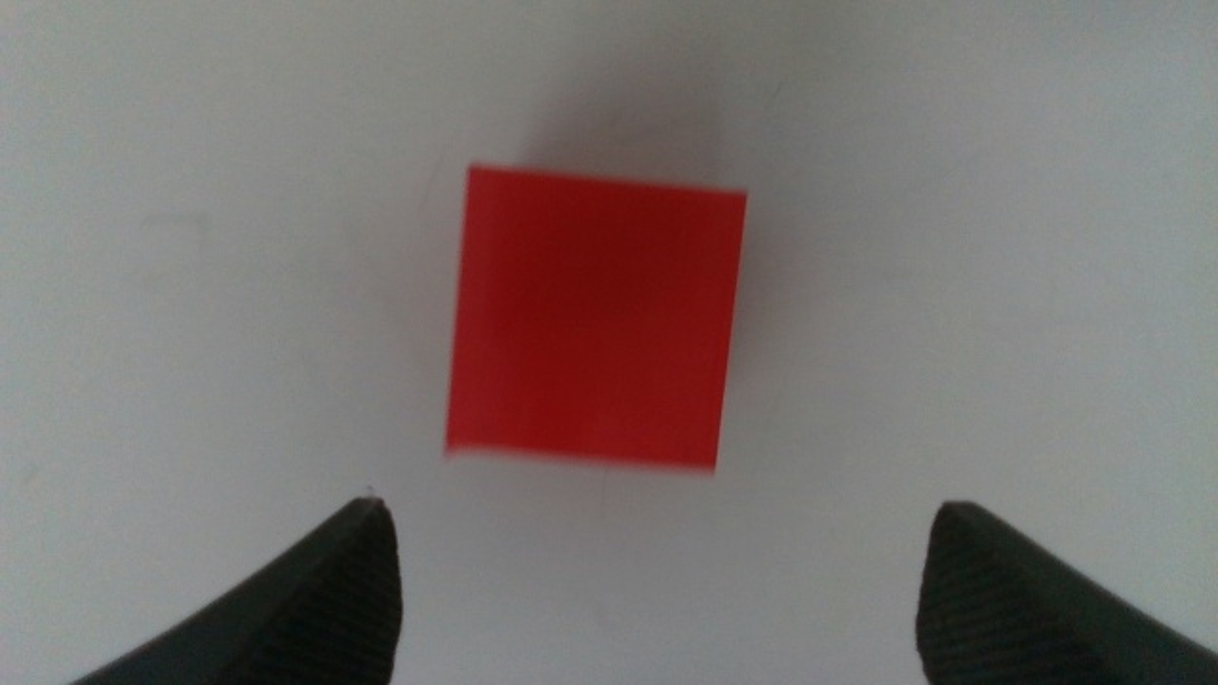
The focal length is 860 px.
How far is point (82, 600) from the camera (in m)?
0.21
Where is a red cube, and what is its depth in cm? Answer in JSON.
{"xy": [592, 313], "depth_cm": 15.4}
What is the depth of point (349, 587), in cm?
9.9
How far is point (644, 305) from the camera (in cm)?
15.4
